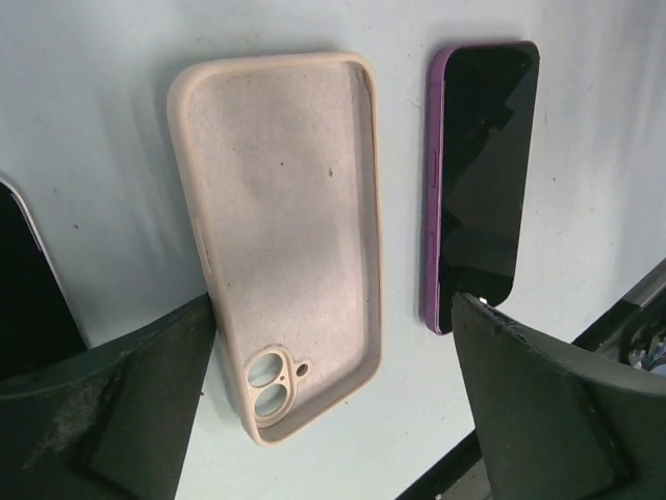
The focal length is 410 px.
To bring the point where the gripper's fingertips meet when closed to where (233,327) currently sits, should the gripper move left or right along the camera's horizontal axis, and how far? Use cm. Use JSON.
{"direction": "left", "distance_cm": 3.9}

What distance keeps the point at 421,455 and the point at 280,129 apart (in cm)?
24.4

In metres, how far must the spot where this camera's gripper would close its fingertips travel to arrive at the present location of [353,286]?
0.04

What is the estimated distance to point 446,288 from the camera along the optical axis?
0.719ft

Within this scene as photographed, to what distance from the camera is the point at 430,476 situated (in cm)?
30.9

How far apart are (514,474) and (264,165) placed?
118 mm

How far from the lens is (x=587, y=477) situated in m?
0.07

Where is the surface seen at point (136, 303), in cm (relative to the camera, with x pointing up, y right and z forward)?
(-1.7, -6.7, 13.5)

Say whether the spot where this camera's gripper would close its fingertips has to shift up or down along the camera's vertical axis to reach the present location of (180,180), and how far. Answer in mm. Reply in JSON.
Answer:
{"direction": "up", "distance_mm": 41}

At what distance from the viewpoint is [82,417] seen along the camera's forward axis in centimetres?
7.4

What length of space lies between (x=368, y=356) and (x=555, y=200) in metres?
0.17

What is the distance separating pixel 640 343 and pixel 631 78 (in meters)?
0.32

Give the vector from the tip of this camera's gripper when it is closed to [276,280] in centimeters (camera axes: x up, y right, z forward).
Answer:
(0.7, -2.2, 1.4)

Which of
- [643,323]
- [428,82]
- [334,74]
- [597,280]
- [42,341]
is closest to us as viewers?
[42,341]

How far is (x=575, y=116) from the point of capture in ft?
0.81

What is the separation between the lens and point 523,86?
0.20 m

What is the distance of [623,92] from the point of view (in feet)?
0.89

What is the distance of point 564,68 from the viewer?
225 millimetres

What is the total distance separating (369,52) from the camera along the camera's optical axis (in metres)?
0.15

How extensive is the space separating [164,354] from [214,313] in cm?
4.0

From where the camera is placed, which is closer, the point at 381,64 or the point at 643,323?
the point at 381,64

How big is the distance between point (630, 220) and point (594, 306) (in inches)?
3.26

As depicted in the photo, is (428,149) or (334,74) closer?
(334,74)

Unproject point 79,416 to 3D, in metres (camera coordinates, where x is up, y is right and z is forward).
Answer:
(-0.029, -0.047, 0.073)

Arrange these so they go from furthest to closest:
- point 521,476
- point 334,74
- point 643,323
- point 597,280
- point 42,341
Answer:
point 643,323
point 597,280
point 334,74
point 42,341
point 521,476

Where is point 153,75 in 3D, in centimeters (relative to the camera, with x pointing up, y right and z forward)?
(5.1, -5.3, 11.6)
